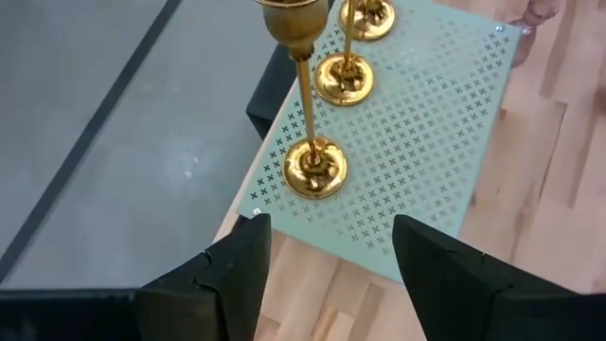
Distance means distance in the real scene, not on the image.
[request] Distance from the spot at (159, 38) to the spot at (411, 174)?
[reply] around 1653 mm
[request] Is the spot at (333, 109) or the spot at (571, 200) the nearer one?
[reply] the spot at (333, 109)
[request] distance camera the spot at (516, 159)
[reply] around 447 mm
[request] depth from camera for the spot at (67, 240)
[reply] around 1330 mm
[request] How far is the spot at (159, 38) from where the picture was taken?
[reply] around 1552 mm
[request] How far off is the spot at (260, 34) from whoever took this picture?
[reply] around 1499 mm
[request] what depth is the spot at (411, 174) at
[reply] around 318 mm
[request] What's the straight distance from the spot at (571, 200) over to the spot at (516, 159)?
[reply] around 89 mm
